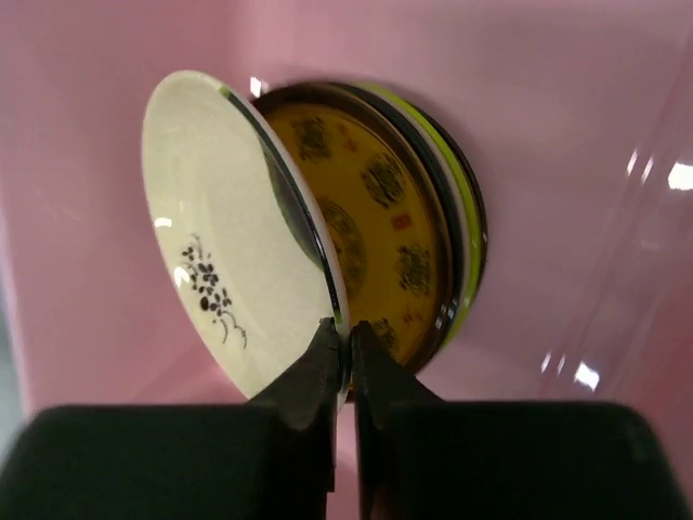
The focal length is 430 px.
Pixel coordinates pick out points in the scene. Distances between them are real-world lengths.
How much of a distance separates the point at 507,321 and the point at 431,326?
0.056m

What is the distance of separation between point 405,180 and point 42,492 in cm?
15.6

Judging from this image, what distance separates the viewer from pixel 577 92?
6.98 inches

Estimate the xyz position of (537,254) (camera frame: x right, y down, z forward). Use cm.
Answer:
(8.7, -0.5, 20.2)

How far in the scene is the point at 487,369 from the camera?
9.08 inches

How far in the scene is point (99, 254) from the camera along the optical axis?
0.242 m

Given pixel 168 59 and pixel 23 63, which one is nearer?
pixel 23 63

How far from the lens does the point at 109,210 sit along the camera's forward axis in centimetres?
23.8

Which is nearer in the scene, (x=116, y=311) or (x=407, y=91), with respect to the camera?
(x=407, y=91)

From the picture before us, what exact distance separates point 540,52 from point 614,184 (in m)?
0.065

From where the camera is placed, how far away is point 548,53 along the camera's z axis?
0.180 m

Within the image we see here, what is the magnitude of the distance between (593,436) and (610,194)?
178 mm

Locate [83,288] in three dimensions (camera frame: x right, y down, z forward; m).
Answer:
(-0.156, 0.013, 0.243)

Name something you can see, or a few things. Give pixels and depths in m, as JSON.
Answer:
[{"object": "mustard-yellow patterned plate", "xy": [380, 239], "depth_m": 0.184}]

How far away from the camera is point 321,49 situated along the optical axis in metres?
0.239

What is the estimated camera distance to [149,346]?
0.294 m

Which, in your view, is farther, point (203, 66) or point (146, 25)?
point (203, 66)

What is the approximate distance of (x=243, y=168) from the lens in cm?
17.3
